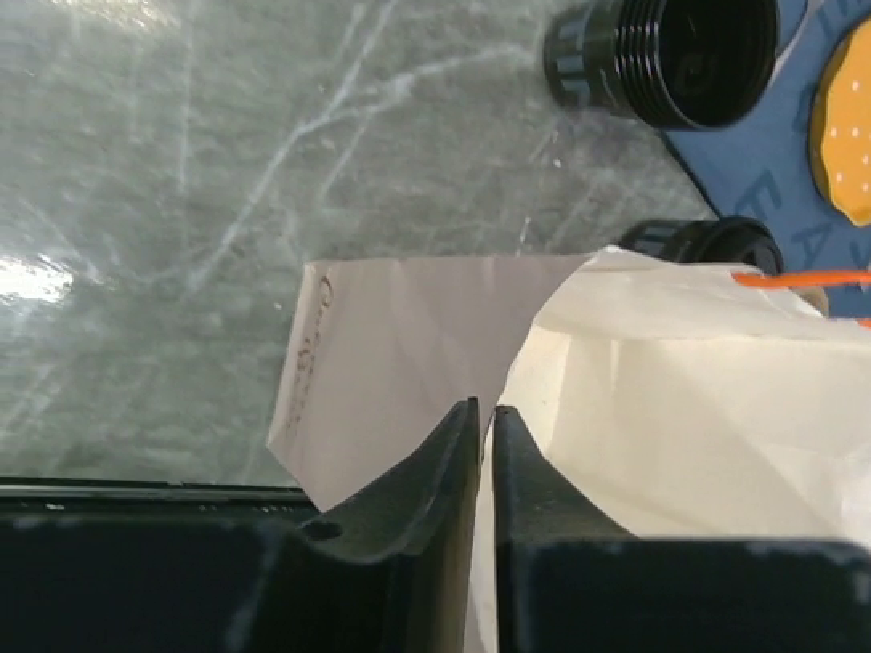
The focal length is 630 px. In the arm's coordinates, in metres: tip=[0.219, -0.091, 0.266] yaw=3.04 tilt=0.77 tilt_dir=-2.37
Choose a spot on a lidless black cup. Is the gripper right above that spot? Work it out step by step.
Lidless black cup: at (690, 64)
Where the gripper would land: (265, 250)
Error right in the picture ≈ 0.241 m
Error up in the picture ≈ 0.104 m
Picture right, in the arm's axes = (cos(yaw), sin(yaw)) = (cos(3.04), sin(3.04)) = (-0.995, 0.101)
Picture up, in the arm's axes = (-sin(yaw), cos(yaw)) = (-0.101, -0.995)
Move = error right · picture right + error up · picture up = 0.241 · (-0.995, 0.101) + 0.104 · (-0.101, -0.995) = (-0.250, -0.079) m
Goal = tip + move = (0.219, -0.091) + (-0.250, -0.079) = (-0.031, -0.170) m
Length of the move = √((-0.250)² + (-0.079)²) = 0.262 m
Lined up (within 0.02 m)? 0.262 ≥ 0.02, so no
